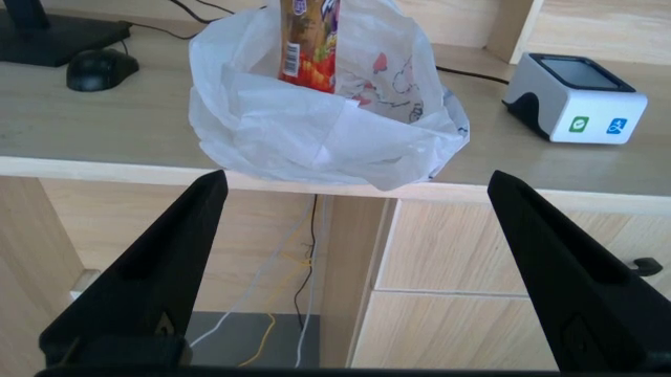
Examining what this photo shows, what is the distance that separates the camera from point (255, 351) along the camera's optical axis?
1.001 m

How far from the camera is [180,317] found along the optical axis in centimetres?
9.1

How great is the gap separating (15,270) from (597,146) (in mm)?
1099

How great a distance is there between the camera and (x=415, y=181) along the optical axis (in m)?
0.293

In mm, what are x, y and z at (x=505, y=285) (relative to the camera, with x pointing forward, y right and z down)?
(389, 193, 105)

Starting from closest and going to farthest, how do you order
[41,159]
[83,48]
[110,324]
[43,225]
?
[110,324] → [41,159] → [83,48] → [43,225]

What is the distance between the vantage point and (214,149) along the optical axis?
0.255 m

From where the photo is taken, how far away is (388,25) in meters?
0.419

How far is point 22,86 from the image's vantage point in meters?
0.343

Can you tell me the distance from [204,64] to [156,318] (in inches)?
9.78

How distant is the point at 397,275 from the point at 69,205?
34.15 inches

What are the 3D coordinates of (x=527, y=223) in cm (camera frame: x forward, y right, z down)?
(10.7, 6.0, 0.9)

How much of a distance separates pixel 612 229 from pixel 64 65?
629 mm

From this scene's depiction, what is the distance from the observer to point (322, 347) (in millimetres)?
924

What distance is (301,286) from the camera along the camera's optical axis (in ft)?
3.318

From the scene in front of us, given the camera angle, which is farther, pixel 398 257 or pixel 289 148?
pixel 398 257

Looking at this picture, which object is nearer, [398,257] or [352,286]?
[398,257]
